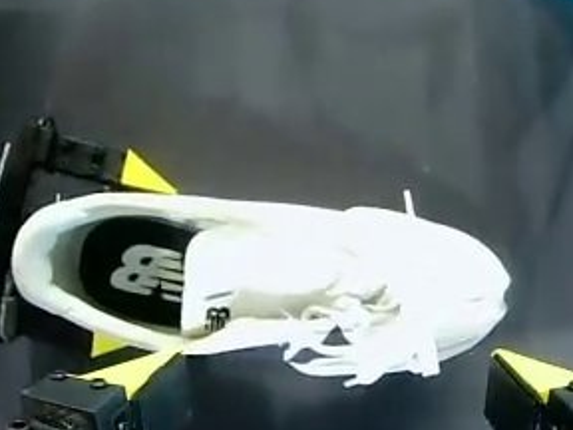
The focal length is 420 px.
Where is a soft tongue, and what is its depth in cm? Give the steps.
Pixel: (245, 271)
Edges: (254, 227), (269, 317)
Span in pixels = √((269 - 254)² + (317 - 227)²) = 91 px
Actual span ≈ 4.2 cm
Depth = focal length · actual span / span in pixels = 420 · 4.2 / 91 = 19.4 cm
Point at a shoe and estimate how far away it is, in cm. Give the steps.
Pixel: (365, 293)
Edges: (246, 346), (272, 203)
Span in pixels = √((272 - 246)² + (346 - 203)²) = 145 px
Actual span ≈ 6.8 cm
Depth = focal length · actual span / span in pixels = 420 · 6.8 / 145 = 19.7 cm
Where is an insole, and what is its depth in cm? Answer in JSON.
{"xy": [132, 253], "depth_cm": 21.6}
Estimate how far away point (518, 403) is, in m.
0.088
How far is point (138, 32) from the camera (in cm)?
26.7
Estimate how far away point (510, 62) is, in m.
0.337
